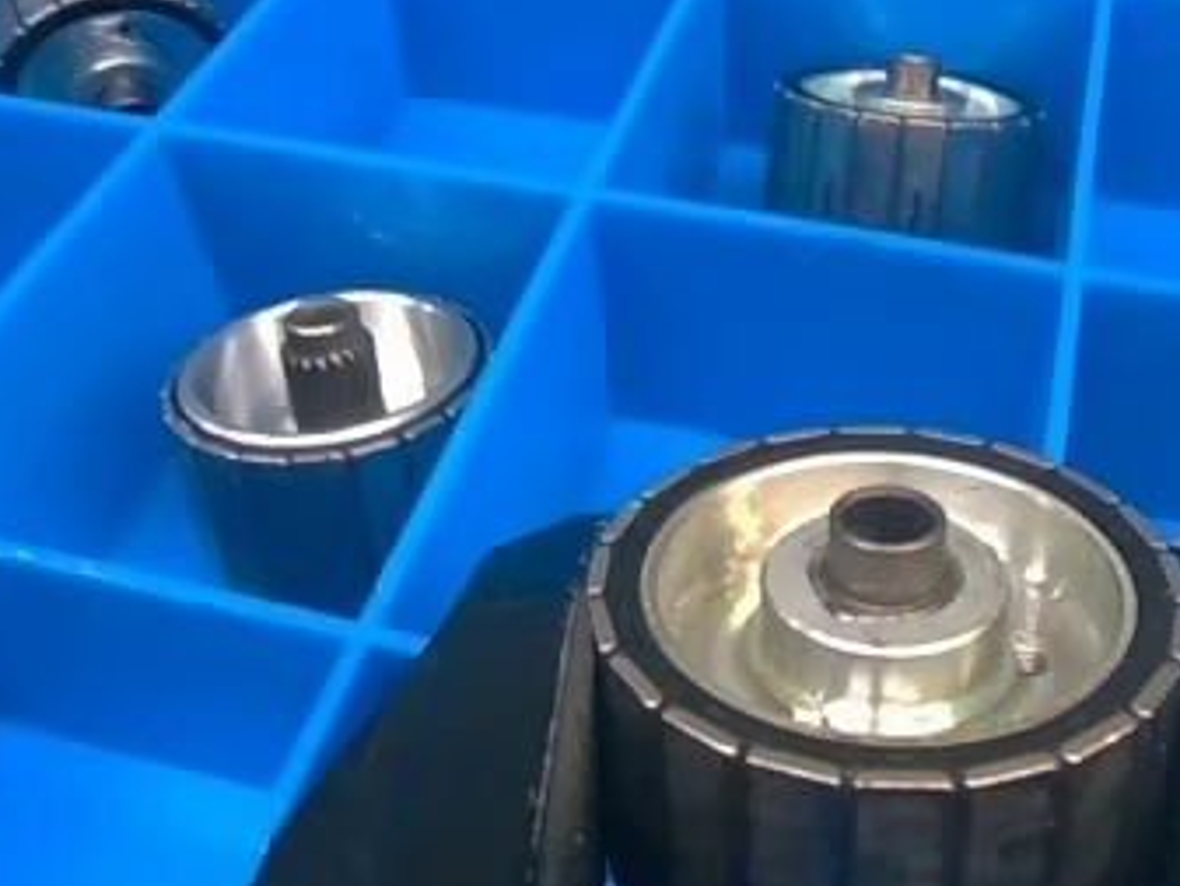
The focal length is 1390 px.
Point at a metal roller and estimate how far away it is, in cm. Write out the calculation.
Location: (908, 148)
Edges: (773, 121), (1029, 162)
Apparent span = √((1029 − 773)² + (162 − 121)²) = 259 px
True span ≈ 3.1 cm
Depth = focal length × true span ÷ apparent span = 1390 × 3.1 ÷ 259 = 16.6 cm
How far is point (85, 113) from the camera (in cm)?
15.8
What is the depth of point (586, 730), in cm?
7.6
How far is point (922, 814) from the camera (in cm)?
6.8
